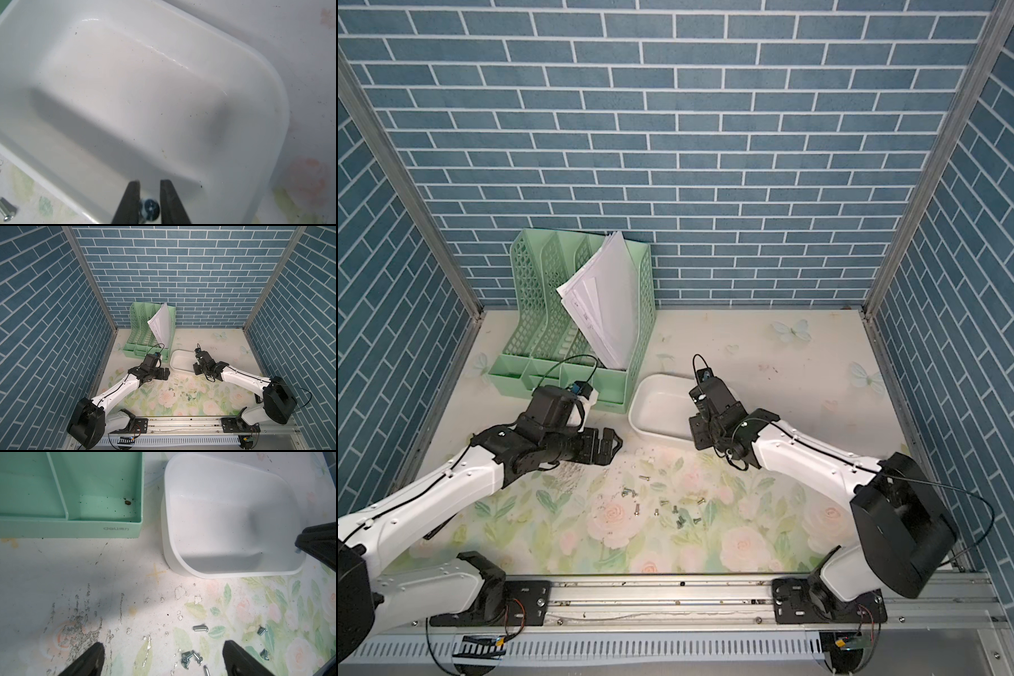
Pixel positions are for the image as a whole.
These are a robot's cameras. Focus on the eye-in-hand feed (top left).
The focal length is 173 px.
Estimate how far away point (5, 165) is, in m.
0.195
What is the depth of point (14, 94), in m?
0.193
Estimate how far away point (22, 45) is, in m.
0.176
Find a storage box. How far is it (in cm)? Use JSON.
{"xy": [3, 68], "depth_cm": 16.8}
